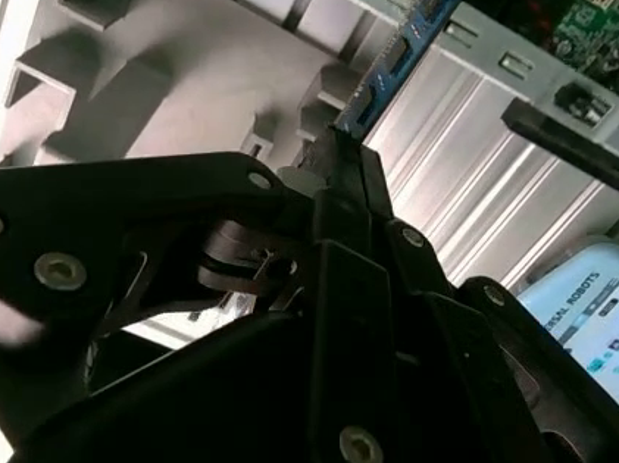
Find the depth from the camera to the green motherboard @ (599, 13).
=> Approximately 12.9 inches.
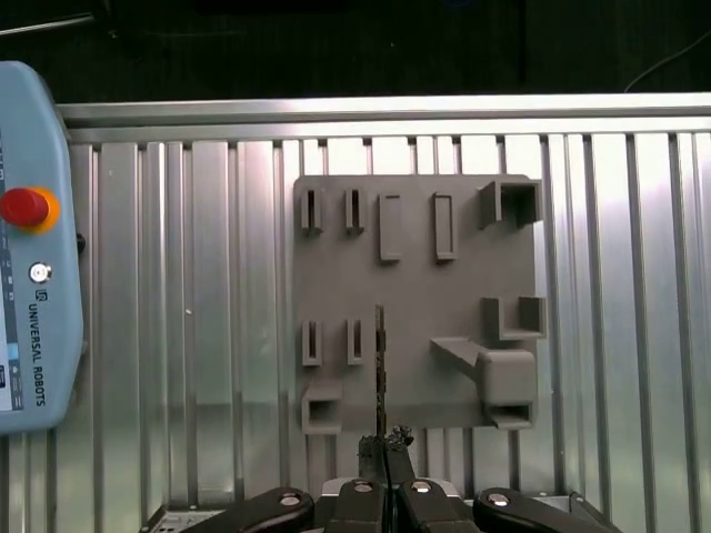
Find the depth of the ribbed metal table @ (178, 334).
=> Approximately 14.8 inches.
